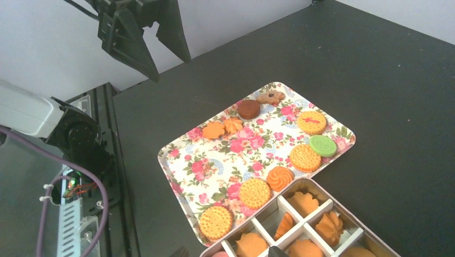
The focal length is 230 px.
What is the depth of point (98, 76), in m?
0.656
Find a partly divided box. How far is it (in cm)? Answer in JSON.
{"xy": [357, 236], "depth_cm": 25.4}
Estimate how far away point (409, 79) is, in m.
0.441
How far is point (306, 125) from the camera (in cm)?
40.6
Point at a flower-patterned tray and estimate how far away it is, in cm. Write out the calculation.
Pixel: (207, 166)
Endpoints: (179, 201), (317, 108)
Span in the image = sqrt((317 - 179)**2 + (201 - 108)**2) = 166 px
Physical span ~ 29.5 cm
Depth = focal length * physical span / span in the image = 230 * 29.5 / 166 = 40.9 cm
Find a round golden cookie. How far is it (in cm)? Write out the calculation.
Pixel: (255, 195)
Endpoints: (243, 203), (265, 182)
Span in the image = sqrt((265 - 243)**2 + (203 - 182)**2) = 30 px
Physical span ~ 4.6 cm
Depth = focal length * physical span / span in the image = 230 * 4.6 / 30 = 35.3 cm
